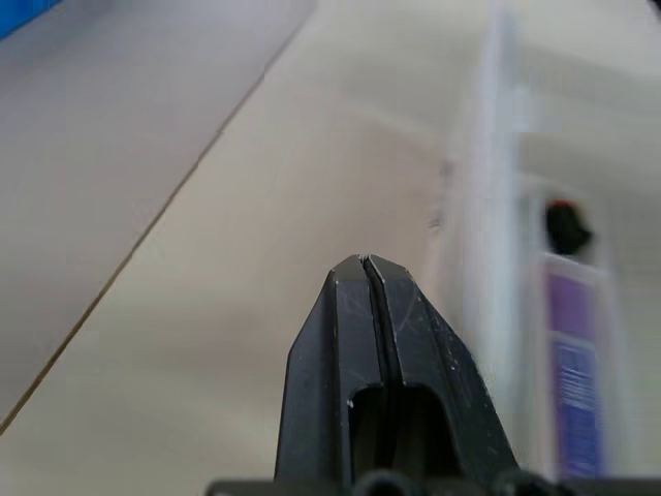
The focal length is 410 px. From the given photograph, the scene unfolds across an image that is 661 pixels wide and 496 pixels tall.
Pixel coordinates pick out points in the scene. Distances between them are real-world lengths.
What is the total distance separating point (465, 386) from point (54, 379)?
0.513 ft

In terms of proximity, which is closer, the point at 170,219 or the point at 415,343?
the point at 415,343

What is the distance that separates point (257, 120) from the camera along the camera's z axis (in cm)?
25.5

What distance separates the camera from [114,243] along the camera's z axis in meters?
0.190

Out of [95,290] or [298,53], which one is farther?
[298,53]

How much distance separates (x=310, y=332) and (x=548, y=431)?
0.142 m

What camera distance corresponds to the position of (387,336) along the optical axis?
0.215 ft

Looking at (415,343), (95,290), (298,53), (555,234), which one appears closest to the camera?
(415,343)

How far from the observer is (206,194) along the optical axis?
21.5 centimetres

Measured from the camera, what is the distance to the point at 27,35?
0.274m

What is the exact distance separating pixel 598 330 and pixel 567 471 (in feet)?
0.267

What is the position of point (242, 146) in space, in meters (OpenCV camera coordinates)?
(-0.052, -0.061, 0.240)

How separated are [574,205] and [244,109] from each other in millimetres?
215

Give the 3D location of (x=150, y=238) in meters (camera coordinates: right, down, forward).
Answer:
(-0.086, -0.006, 0.194)

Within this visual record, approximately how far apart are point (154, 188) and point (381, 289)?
0.579ft

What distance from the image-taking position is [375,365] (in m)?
0.062

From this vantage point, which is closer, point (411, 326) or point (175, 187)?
point (411, 326)

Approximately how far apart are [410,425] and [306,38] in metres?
0.328

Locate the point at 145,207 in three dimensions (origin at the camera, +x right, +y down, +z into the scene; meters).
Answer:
(-0.093, -0.022, 0.204)

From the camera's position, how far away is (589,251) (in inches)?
9.09

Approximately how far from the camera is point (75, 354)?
0.158 metres

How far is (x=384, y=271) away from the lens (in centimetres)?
7.8

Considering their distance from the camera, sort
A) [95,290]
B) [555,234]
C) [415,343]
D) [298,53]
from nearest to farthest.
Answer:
[415,343] → [95,290] → [555,234] → [298,53]
